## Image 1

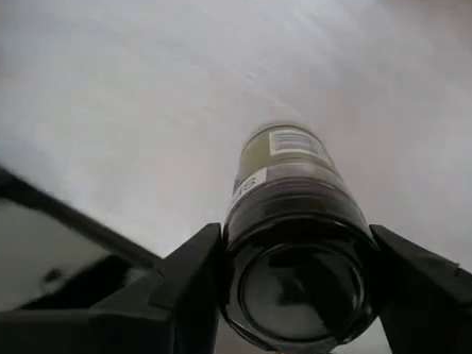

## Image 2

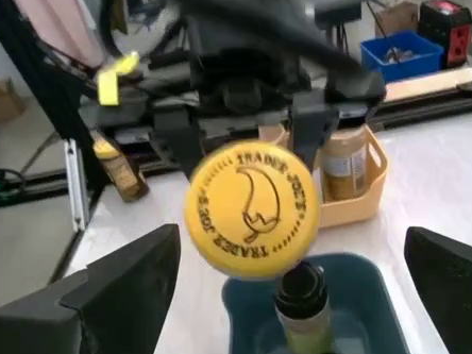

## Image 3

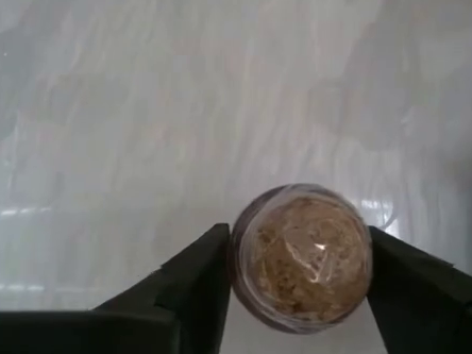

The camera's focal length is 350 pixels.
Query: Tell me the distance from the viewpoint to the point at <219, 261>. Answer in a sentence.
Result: I'd say 8.3 cm.
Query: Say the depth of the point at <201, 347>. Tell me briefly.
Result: Approximately 7.2 cm.
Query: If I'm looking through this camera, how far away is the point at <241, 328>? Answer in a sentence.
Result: It's 14.2 cm away.
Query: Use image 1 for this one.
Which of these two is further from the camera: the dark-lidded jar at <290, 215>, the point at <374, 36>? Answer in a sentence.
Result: I think the point at <374, 36>.
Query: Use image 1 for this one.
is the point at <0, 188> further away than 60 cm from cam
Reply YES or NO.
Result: NO
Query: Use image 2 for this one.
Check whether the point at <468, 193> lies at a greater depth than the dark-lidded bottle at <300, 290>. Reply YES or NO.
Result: YES
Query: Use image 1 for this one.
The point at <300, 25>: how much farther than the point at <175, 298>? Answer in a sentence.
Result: My estimate is 13.1 cm.
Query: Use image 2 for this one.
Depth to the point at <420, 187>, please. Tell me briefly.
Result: Roughly 47.4 cm.
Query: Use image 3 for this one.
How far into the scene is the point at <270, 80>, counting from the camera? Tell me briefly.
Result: Around 16.7 cm.
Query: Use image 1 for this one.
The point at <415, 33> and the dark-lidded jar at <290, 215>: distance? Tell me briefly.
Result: ~15.4 cm
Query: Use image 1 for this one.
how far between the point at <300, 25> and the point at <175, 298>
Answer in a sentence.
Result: It comes to 17.7 cm.
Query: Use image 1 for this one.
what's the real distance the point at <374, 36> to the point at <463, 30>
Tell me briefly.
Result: Approximately 4.5 cm.
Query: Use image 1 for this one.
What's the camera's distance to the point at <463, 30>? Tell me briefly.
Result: 17.1 cm.
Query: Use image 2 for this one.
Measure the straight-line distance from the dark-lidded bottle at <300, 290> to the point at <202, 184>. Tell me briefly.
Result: Just about 17.6 cm.
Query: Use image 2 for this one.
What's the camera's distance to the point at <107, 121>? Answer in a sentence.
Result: The camera is 21.9 cm from the point at <107, 121>.
